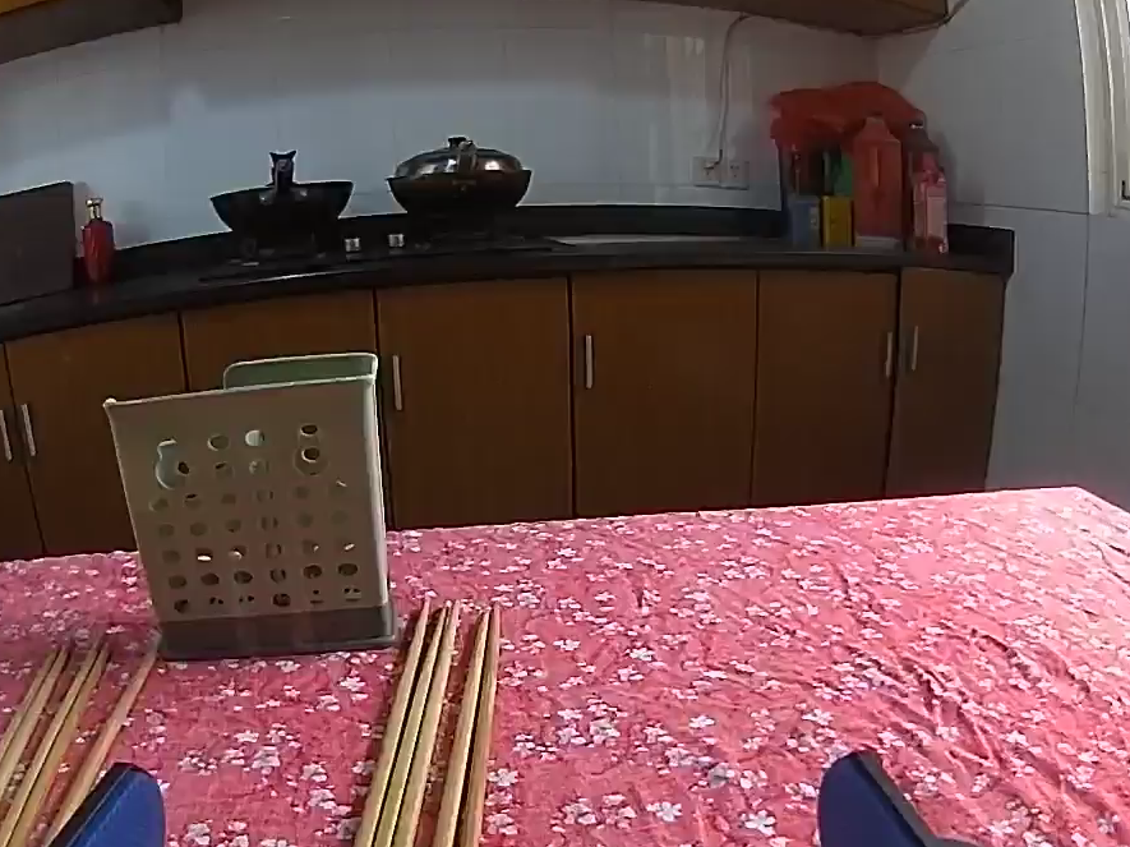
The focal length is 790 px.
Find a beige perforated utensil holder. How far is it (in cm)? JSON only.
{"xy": [256, 479], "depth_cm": 36.5}
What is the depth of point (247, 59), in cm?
167.8
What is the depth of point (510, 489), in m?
1.626
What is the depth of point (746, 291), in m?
1.543
